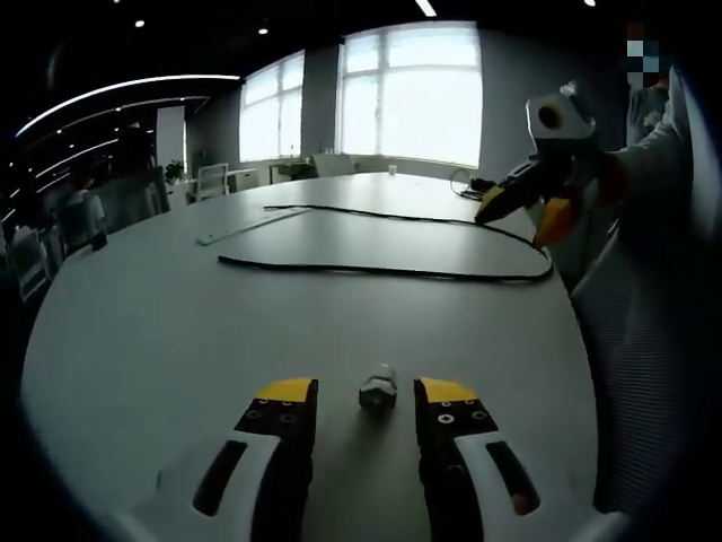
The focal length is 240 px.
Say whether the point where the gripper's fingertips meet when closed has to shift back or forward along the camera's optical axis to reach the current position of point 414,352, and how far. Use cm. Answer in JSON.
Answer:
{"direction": "forward", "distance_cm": 6.4}

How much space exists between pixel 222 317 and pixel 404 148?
8.533 feet

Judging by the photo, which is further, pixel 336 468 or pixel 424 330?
pixel 424 330

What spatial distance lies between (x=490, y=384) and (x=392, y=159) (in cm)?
260.6

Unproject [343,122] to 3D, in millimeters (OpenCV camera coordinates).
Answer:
(-277, -1896, 2574)

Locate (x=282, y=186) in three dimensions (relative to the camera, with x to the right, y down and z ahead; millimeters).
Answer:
(-392, -409, 1033)

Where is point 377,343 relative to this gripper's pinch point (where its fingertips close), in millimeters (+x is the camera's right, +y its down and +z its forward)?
(6, -2, 72)

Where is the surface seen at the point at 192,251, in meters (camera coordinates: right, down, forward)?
(-0.303, -0.039, 0.338)

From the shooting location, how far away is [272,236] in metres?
0.403

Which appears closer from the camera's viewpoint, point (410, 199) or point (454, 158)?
point (410, 199)

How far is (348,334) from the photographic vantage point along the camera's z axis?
0.196 meters

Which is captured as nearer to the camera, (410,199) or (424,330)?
(424,330)

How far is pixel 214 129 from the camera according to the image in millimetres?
4008

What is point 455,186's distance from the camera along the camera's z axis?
1367 mm

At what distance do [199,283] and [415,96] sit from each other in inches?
106.06

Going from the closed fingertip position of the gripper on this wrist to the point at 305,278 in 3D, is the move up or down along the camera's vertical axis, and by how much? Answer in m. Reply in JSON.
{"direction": "up", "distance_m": 0.053}

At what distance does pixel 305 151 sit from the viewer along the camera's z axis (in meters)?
2.987

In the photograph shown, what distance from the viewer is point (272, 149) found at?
3376 mm

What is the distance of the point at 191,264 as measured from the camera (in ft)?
0.965

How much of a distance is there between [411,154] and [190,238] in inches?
95.17

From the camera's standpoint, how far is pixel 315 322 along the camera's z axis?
208mm

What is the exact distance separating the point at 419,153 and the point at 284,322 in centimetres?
251.9

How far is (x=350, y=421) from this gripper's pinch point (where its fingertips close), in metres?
0.035

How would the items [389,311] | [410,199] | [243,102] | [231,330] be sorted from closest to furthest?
1. [231,330]
2. [389,311]
3. [410,199]
4. [243,102]

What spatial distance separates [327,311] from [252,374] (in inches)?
3.77

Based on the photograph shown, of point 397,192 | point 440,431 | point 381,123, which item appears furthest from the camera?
point 381,123

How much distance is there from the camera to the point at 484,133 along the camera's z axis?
1772 millimetres
